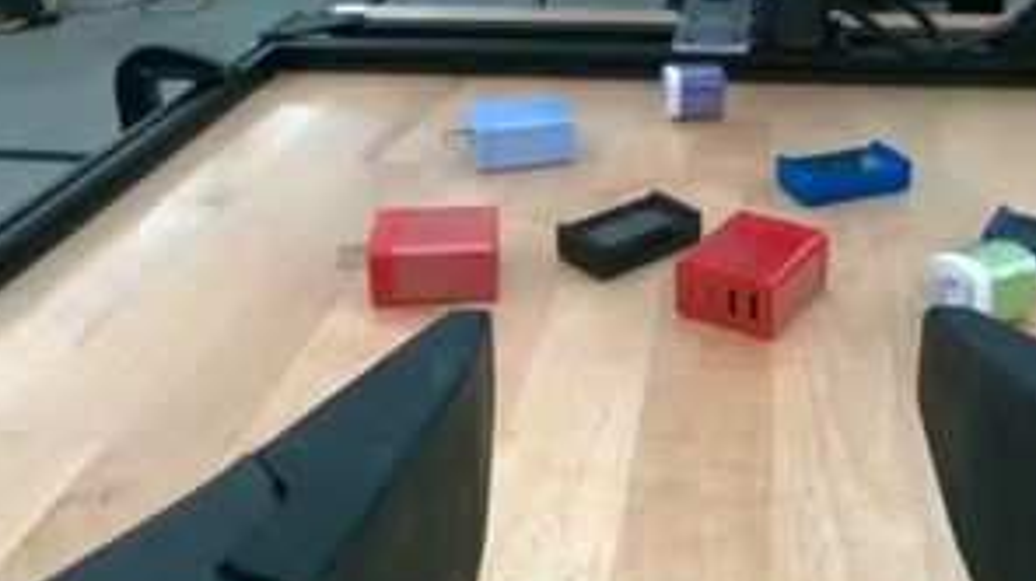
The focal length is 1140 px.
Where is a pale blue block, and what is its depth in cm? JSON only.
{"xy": [523, 124], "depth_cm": 63.1}
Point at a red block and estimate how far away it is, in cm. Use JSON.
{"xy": [754, 271], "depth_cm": 46.1}
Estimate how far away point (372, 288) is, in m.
0.491
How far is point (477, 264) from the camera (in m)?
0.490
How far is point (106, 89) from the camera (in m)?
3.407
